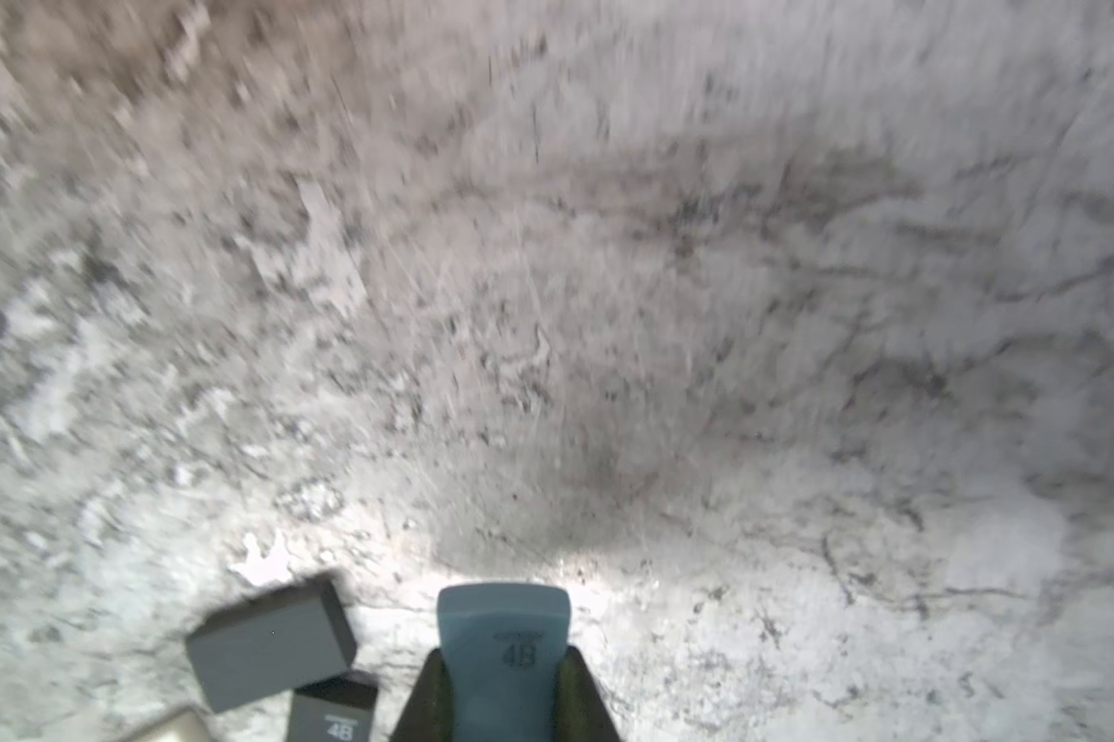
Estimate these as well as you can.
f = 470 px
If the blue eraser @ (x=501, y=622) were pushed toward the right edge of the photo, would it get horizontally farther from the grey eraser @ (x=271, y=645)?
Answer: yes
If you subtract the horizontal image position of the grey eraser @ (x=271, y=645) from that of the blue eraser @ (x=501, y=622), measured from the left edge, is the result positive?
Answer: yes
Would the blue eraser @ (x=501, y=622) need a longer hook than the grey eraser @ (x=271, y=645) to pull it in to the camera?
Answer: no
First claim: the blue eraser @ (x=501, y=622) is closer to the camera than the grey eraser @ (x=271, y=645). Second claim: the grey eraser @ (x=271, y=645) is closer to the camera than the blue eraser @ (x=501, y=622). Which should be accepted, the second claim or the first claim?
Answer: the first claim
